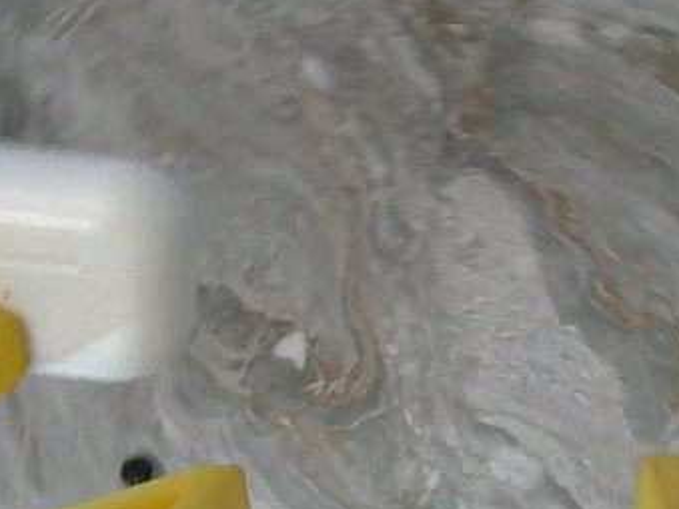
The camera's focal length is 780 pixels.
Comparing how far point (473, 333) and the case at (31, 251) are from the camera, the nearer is the case at (31, 251).
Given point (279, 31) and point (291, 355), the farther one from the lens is point (279, 31).
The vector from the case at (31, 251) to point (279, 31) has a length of 412 millimeters.
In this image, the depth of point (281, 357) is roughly 413 millimeters.
